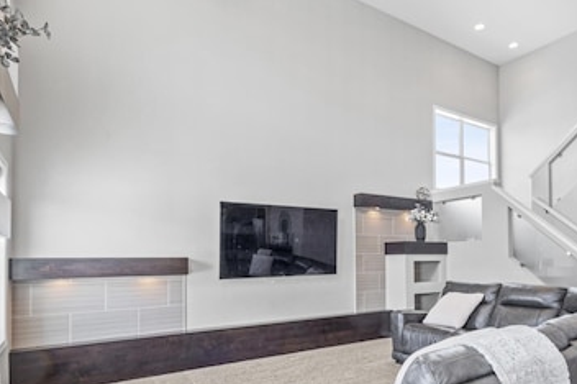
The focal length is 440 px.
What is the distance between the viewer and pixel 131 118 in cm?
520

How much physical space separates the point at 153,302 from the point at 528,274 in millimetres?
4570

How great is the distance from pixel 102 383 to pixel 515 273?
4939 mm

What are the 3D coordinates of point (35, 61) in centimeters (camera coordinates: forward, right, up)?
(492, -231, 119)

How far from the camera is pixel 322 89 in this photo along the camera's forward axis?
6.47 metres

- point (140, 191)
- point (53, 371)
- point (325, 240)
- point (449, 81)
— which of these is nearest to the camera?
point (53, 371)

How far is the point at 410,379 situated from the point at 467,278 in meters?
5.39

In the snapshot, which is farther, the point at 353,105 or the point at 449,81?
the point at 449,81

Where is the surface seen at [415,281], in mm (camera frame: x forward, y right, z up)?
(6399, 1977, -1378)

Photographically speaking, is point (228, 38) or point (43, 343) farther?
point (228, 38)

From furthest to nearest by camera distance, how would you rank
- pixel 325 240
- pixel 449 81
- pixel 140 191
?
pixel 449 81
pixel 325 240
pixel 140 191

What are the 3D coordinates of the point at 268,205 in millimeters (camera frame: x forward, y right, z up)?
(5753, -203, -201)

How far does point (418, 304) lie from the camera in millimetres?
6358

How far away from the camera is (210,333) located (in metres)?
4.90

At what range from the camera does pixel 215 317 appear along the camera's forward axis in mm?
5223

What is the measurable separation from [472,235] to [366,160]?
200cm

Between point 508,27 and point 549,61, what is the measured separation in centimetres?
113

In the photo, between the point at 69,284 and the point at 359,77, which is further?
the point at 359,77

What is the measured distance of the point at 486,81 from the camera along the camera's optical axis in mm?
8450

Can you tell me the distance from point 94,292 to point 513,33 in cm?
756

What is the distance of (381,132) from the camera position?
22.7ft

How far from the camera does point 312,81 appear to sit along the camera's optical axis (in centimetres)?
641

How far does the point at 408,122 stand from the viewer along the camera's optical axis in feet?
23.8
